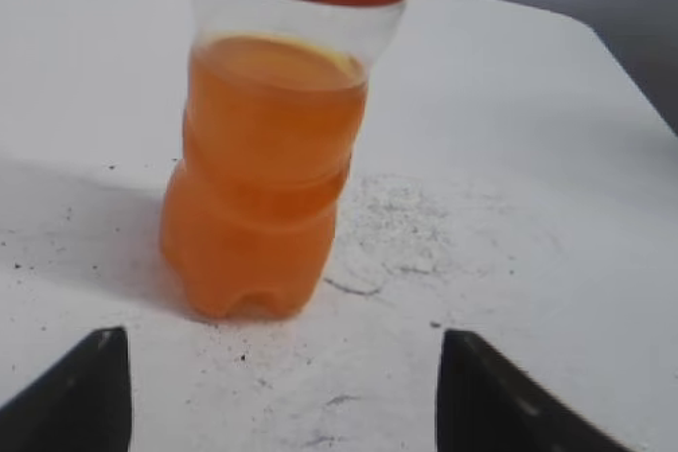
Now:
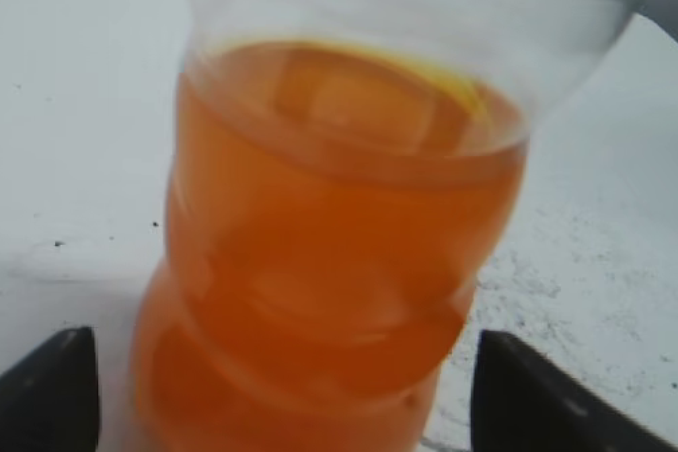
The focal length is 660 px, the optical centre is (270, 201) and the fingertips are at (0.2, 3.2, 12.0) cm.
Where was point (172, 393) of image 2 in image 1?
[183, 227]
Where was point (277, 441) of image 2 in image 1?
[238, 247]
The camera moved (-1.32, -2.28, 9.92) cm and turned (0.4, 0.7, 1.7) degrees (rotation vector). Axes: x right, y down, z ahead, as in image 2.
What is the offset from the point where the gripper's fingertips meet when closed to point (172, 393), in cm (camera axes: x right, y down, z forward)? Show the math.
Same point in image 1: (183, 227)
Lens distortion: small
Without the rotation = (183, 227) rotated by (-0.4, -0.7, -1.7) degrees = (176, 234)
Disparity in y = 234 − 393 = -159 px
Pixels from centre = 234 − 201 = 33 px
Depth = (focal length × move down − pixels from centre × move ahead) ÷ disparity = (660 × (-2.28) − 33 × 9.92) ÷ (-159) = (-1504.8 − 327.36) ÷ (-159) = -1832.16 ÷ (-159) = 11.5 cm
Right of the camera = (x − centre x) × depth ÷ focal length = (172 − 270) × 11.5 ÷ 660 = -1.7 cm
Down from the camera = (y − centre y) × depth ÷ focal length = (393 − 201) × 11.5 ÷ 660 = 3.3 cm
Offset = (right, down, depth) − fingertips = (-1.7, 3.3, 11.5) − (0.2, 3.2, 12.0) = (-1.9, 0.1, -0.5) cm
Between the fingers? yes
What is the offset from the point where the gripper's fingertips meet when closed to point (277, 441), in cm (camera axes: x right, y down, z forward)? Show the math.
Same point in image 1: (238, 247)
Lens distortion: small
Without the rotation = (238, 247) rotated by (-0.4, -0.7, -1.7) degrees = (231, 253)
Disparity in y = 253 − 441 = -188 px
Pixels from centre = 253 − 201 = 52 px
Depth = (focal length × move down − pixels from centre × move ahead) ÷ disparity = (660 × (-2.28) − 52 × 9.92) ÷ (-188) = (-1504.8 − 515.84) ÷ (-188) = -2020.64 ÷ (-188) = 10.7 cm
Right of the camera = (x − centre x) × depth ÷ focal length = (277 − 270) × 10.7 ÷ 660 = 0.1 cm
Down from the camera = (y − centre y) × depth ÷ focal length = (441 − 201) × 10.7 ÷ 660 = 3.9 cm
Offset = (right, down, depth) − fingertips = (0.1, 3.9, 10.7) − (0.2, 3.2, 12.0) = (-0.1, 0.7, -1.3) cm
Between the fingers? yes
